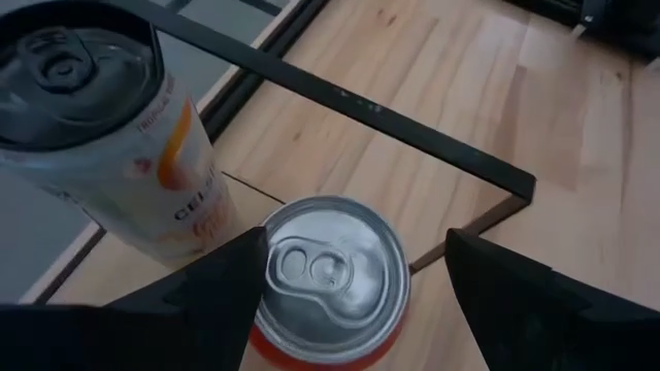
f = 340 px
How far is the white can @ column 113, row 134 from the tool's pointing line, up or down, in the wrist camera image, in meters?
Estimate: 0.039m up.
